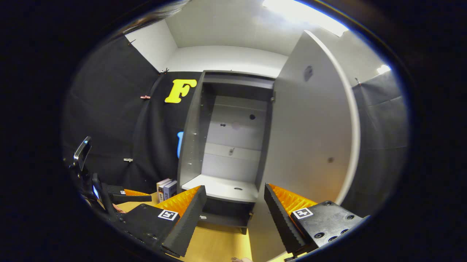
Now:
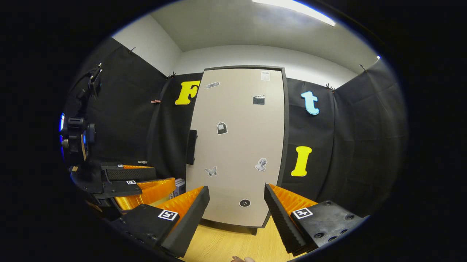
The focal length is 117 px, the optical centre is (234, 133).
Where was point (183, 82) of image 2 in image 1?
[175, 80]
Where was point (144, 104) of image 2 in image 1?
[133, 100]
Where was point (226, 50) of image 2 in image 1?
[221, 50]
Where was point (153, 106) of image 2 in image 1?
[142, 102]
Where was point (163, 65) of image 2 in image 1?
[157, 60]
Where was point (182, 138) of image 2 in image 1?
[170, 136]
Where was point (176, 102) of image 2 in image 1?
[166, 100]
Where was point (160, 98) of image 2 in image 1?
[150, 94]
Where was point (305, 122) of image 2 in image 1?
hidden
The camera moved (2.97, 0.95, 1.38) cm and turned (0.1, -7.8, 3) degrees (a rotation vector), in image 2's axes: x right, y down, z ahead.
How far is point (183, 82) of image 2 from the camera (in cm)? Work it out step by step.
Match in image 1: (175, 80)
Lens distortion: too large to triangulate
Depth by eye: about 103.0 cm
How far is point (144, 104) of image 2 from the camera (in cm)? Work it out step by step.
Match in image 1: (133, 100)
Lens distortion: too large to triangulate
Depth by eye: about 84.7 cm
